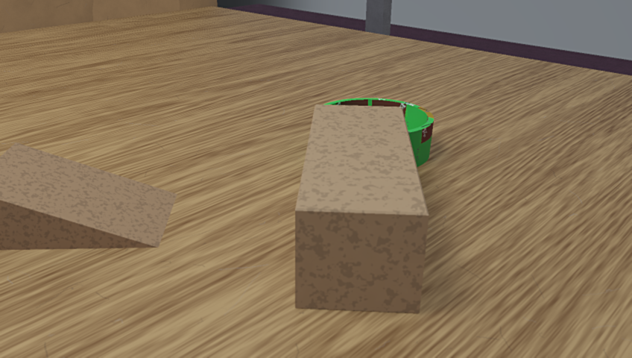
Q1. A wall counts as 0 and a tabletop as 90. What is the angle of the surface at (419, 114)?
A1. Approximately 2 deg.

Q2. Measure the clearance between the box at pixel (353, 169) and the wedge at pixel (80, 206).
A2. Approximately 2.9 inches.

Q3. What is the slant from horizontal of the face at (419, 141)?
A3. Approximately 88 deg.

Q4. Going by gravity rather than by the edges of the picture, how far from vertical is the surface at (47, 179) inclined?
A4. Approximately 69 deg.

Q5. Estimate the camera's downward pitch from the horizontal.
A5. Approximately 24 deg.

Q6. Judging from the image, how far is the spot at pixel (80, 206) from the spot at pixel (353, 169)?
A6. Approximately 5.8 inches.

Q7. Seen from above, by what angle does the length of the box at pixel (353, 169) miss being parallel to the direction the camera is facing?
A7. Approximately 3 deg.

